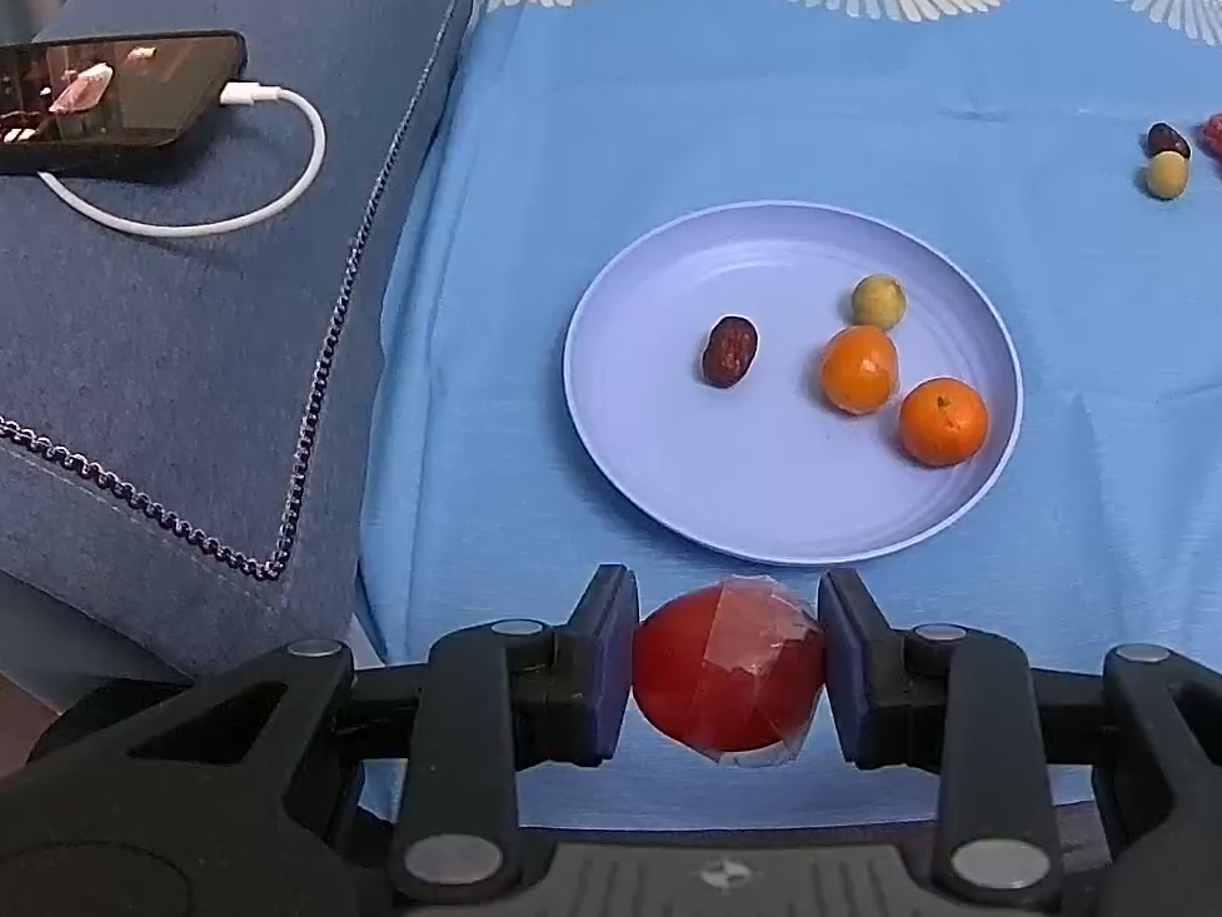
To push the phone off the nearer of the photo's left and right edges, which side of it do I poke, right or left?
right
Would it be wrong to deny that the plastic-wrapped red tomato located at x=729, y=659 is to the left of the phone, from the camera's perspective?
no
If the gripper always grabs whichever remaining object is closest to the camera, would it grab the plastic-wrapped red tomato located at x=729, y=659 later than the phone?
no
Calling sorted(objects, key=lambda o: o.y) on pixel coordinates with y pointing down, which is last, the phone or the plastic-wrapped red tomato located at x=729, y=659?
the plastic-wrapped red tomato
Suppose a cable pulls the plastic-wrapped red tomato located at x=729, y=659 and the phone toward the lens at the same speed. Does the plastic-wrapped red tomato located at x=729, y=659 arrive first?
yes
